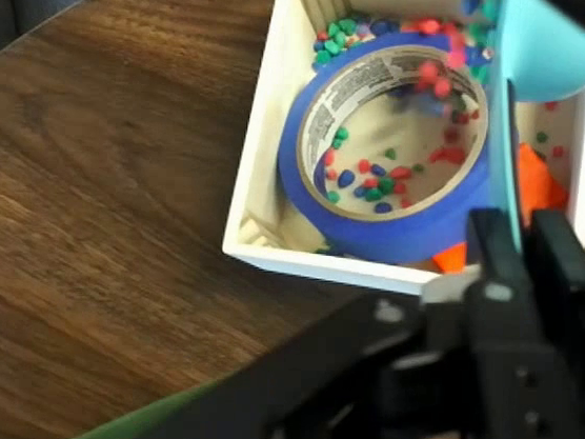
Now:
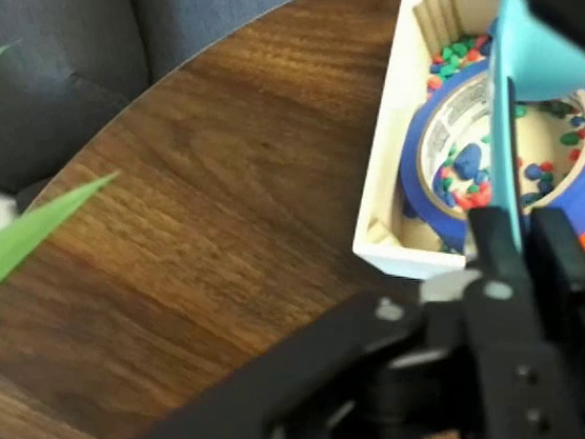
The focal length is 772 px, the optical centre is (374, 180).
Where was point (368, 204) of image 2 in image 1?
[242, 195]
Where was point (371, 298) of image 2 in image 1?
on the gripper
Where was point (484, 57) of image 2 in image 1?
[374, 36]
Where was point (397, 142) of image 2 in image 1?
[275, 127]
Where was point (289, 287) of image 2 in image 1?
[155, 283]
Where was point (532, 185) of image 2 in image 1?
[421, 178]
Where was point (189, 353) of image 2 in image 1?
[39, 357]
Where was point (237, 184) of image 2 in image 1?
[96, 167]
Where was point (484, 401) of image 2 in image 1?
on the gripper
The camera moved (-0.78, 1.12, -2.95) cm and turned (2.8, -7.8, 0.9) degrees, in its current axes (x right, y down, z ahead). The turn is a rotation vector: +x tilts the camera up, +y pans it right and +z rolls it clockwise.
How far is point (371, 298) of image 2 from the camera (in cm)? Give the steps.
Match in image 1: it moves with the camera, so can't triangulate
Depth by eye ~ 12.2 cm
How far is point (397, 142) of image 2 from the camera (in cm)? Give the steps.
Match in image 1: (275, 127)
Lens distortion: small
Corrected for the turn = (275, 127) rotated by (-2.8, 7.8, -0.9) degrees = (380, 166)
Parallax in y = 166 - 142 = 24 px
Pixels from centre = 166 - 180 = -14 px
Depth = (focal length * move down - pixels from centre * move ahead) / parallax = (772 * 1.12 - (-14) * (-2.95)) / 24 = (864.64 - 41.3) / 24 = 823.34 / 24 = 34.3 cm
